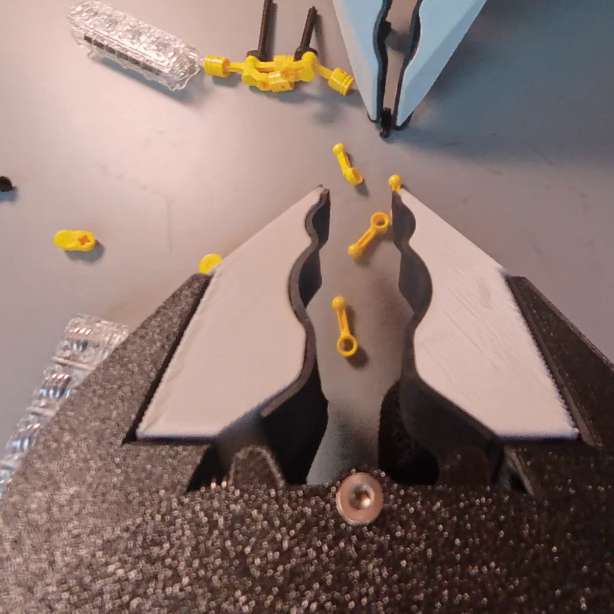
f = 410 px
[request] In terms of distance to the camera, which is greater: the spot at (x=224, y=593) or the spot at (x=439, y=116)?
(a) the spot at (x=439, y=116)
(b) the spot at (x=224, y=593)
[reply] (a)
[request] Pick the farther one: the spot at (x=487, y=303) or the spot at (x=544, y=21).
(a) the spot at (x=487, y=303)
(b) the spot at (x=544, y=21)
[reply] (b)
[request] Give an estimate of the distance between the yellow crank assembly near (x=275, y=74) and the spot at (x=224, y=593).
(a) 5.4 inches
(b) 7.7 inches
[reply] (b)
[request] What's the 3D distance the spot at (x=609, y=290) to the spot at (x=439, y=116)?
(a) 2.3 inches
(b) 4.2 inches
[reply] (b)
